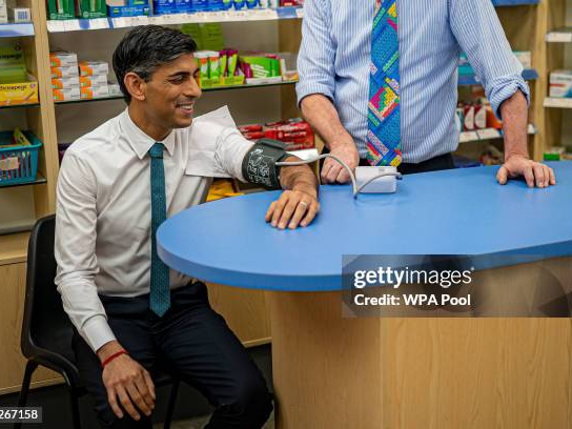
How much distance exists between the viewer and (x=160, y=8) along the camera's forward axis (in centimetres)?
398

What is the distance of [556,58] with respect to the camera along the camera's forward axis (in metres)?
5.21

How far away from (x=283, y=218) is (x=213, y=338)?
564 mm

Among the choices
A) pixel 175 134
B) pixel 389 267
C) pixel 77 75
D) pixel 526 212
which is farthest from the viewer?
pixel 77 75

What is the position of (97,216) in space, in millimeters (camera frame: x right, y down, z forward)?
(-565, 5, 2663)

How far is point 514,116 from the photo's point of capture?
2.87m

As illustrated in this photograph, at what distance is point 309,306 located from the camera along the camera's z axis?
2.29m

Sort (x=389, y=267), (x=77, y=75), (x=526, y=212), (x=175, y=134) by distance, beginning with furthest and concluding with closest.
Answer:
(x=77, y=75) > (x=175, y=134) > (x=526, y=212) > (x=389, y=267)

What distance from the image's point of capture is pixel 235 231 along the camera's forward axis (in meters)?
2.20

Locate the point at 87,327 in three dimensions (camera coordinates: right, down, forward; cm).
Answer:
(-56, 32, 249)

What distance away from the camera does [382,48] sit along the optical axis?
295 centimetres

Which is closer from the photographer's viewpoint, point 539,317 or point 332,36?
point 539,317

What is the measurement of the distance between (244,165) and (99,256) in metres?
0.52

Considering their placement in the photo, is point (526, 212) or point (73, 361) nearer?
point (526, 212)

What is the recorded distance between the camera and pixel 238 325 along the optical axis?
4.06 m

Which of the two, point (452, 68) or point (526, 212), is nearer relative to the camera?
point (526, 212)

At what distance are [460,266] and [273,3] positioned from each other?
8.25 feet

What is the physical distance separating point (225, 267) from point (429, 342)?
54cm

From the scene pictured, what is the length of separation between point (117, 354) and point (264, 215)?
0.57 metres

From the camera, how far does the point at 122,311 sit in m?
2.69

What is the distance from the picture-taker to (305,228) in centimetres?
221

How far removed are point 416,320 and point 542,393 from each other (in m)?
0.49

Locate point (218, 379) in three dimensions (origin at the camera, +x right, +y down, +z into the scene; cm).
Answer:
(-19, 46, 251)
